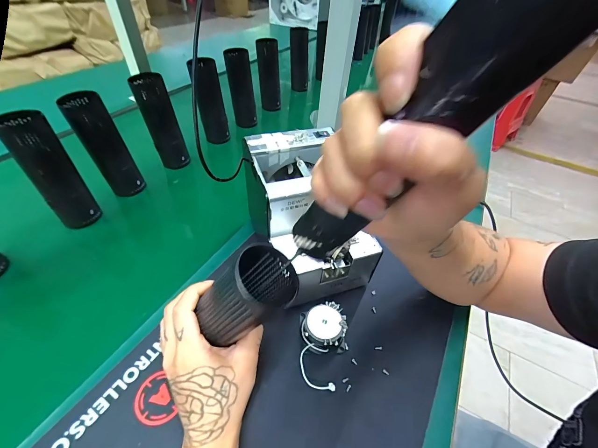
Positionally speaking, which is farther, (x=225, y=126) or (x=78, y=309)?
(x=225, y=126)

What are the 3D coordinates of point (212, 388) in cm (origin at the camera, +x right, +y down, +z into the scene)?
(-7.1, 13.5, 22.7)

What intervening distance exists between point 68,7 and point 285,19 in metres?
1.176

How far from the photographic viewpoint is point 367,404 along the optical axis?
284 mm

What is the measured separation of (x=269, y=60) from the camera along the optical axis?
728 mm

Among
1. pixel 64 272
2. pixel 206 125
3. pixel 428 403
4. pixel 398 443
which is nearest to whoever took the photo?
pixel 398 443

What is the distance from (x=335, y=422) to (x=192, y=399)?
0.464 feet

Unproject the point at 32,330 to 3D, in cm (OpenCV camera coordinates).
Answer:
(-39.7, 15.8, 41.1)

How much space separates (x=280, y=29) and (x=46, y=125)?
5.140 feet

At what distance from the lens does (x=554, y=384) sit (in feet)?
3.230

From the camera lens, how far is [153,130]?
0.518 m

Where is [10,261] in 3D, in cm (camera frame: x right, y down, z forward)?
(-42.0, 5.4, 40.4)

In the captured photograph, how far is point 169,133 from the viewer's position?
1.713 ft

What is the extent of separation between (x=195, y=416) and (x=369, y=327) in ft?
0.694

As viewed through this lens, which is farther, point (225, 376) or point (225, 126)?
point (225, 126)

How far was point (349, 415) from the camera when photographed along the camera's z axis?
277 millimetres

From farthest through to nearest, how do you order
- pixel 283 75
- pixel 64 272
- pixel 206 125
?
1. pixel 283 75
2. pixel 206 125
3. pixel 64 272

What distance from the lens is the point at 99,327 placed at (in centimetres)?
45.8

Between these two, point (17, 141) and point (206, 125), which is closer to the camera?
point (17, 141)

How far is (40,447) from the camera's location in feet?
0.819

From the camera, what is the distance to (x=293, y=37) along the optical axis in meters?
0.827

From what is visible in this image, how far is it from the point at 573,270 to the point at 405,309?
0.572ft

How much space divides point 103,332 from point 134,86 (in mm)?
416
